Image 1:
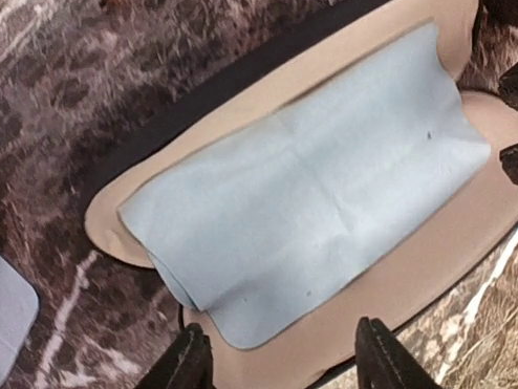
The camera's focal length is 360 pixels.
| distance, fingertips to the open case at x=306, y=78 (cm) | 7.9 |
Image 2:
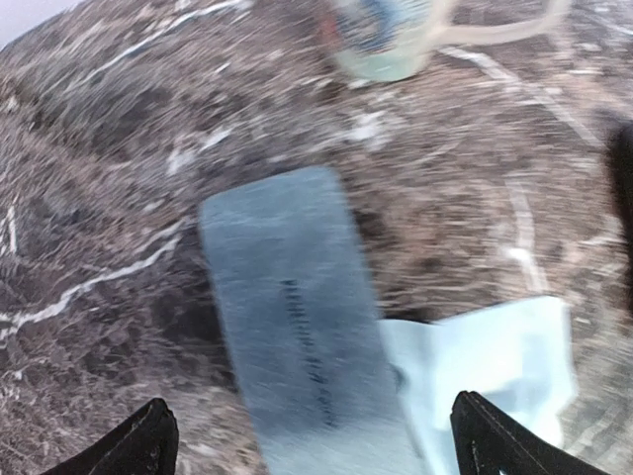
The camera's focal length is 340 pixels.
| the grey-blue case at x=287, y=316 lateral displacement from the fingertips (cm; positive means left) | 1.1 |
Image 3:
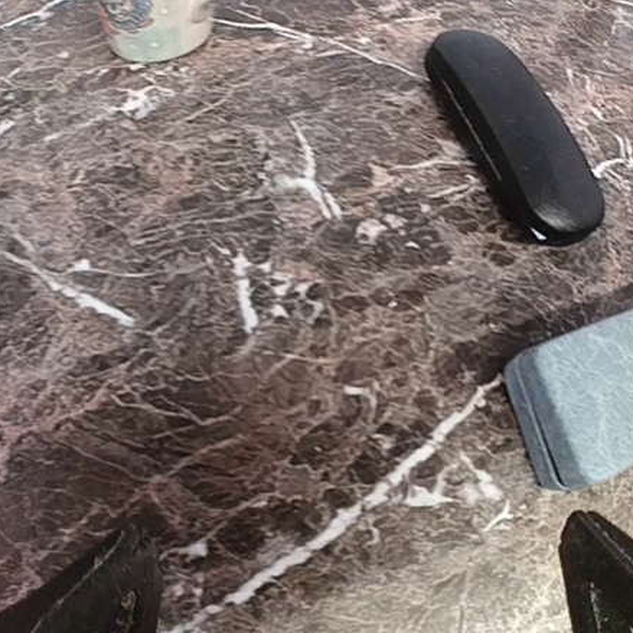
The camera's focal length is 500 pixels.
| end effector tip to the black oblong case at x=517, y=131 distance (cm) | 22.8 |
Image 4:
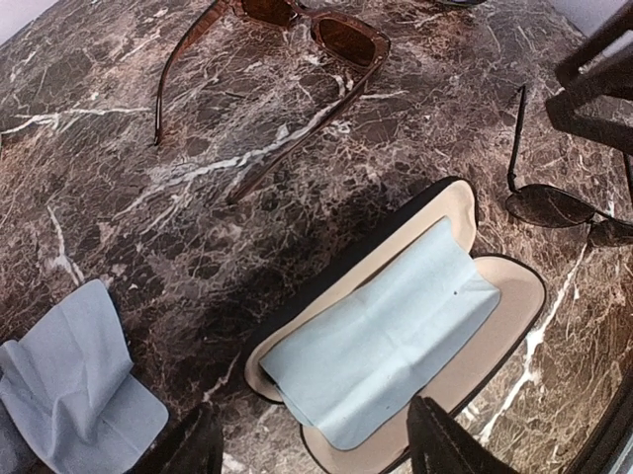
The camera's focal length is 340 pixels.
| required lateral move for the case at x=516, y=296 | right |
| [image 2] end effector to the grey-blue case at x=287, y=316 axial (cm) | 5.0 |
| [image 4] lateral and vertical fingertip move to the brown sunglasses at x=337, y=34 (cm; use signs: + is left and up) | (-1.8, 13.6) |
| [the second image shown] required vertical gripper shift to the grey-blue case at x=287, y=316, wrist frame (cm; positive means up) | 0.2 |
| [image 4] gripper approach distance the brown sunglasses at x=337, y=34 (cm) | 20.3 |
